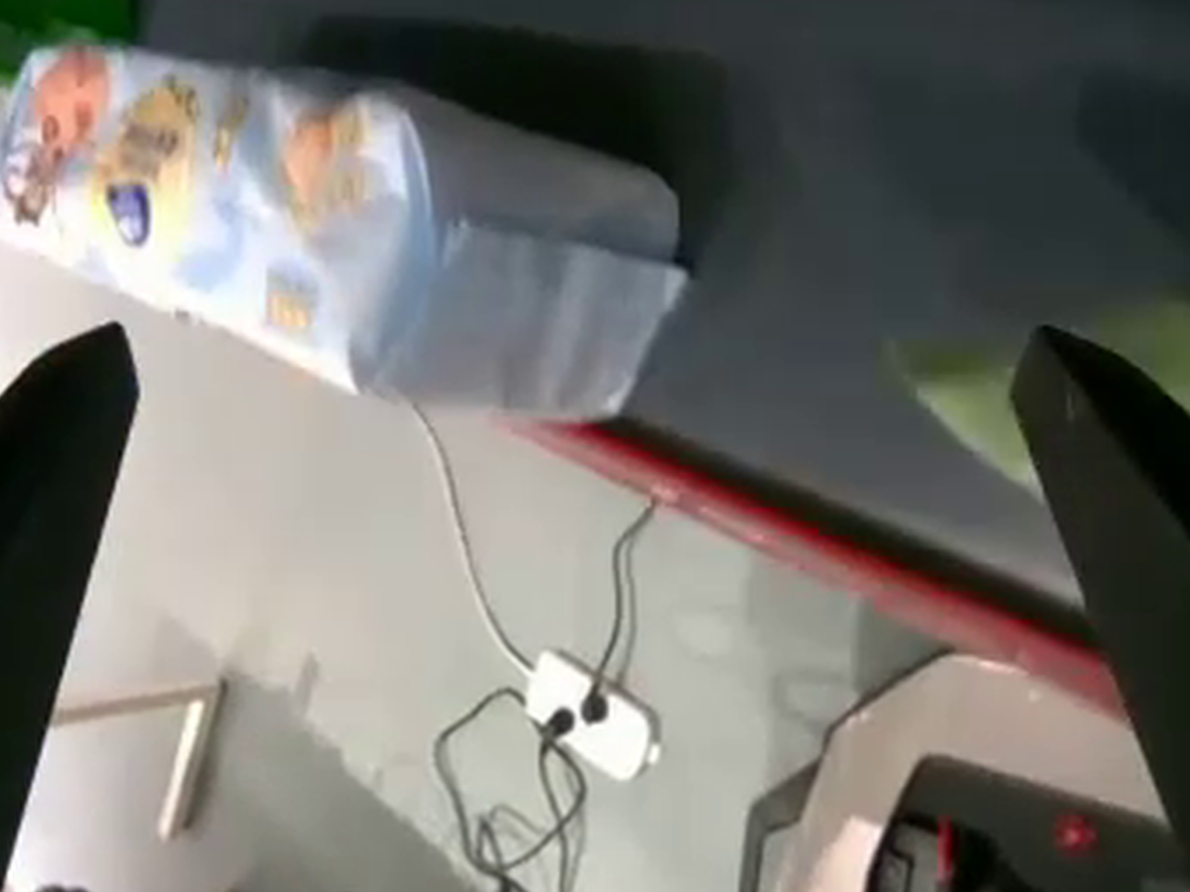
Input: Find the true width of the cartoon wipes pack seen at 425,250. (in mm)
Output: 69 mm
